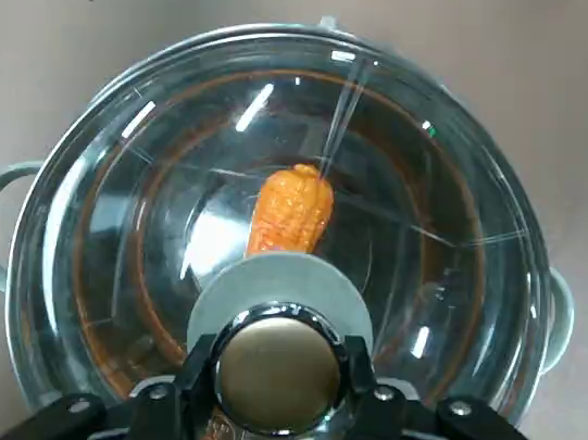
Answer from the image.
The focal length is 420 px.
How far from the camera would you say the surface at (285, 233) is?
23.3 cm
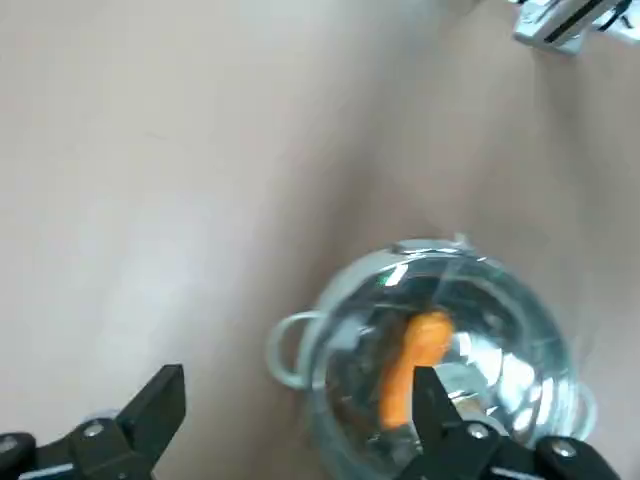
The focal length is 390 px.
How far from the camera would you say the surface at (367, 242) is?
48.1 cm
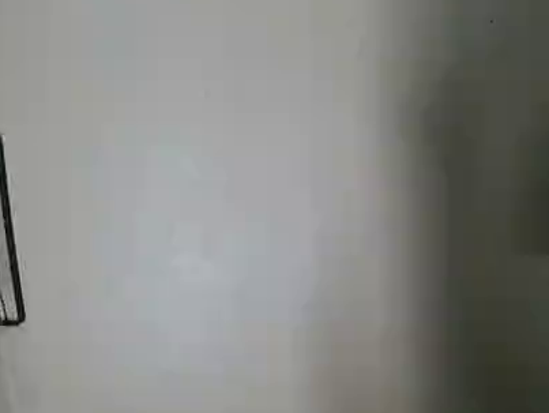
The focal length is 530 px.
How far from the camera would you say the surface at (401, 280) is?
59.7 cm
